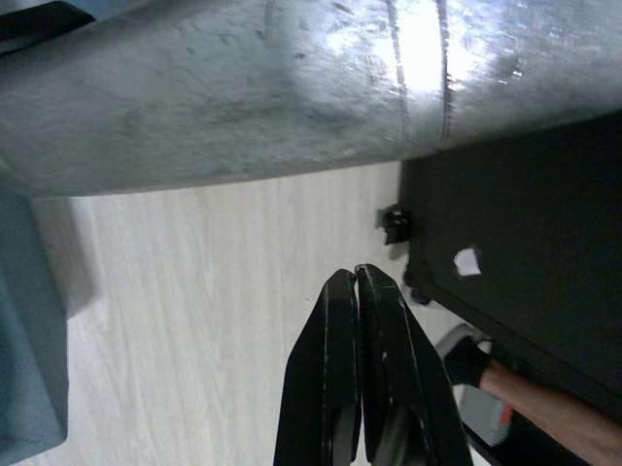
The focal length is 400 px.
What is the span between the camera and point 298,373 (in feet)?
0.237

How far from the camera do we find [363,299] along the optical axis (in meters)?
0.086

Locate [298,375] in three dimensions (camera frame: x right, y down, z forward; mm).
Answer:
(-3, 25, 72)

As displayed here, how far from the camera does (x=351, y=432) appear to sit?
6.6cm

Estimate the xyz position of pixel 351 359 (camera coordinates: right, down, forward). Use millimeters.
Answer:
(7, 23, 73)

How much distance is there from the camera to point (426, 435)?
0.062m

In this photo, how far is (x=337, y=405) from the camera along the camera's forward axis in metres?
0.067

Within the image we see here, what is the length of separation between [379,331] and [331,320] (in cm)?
1.0

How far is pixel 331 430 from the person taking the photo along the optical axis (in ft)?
0.212

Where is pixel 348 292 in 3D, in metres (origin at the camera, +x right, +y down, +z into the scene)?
(0.007, 0.012, 0.087)

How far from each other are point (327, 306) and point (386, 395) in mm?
23

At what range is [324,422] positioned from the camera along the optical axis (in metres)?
0.064

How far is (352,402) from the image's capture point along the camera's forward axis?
0.218 ft

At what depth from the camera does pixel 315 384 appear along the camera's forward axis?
71 millimetres
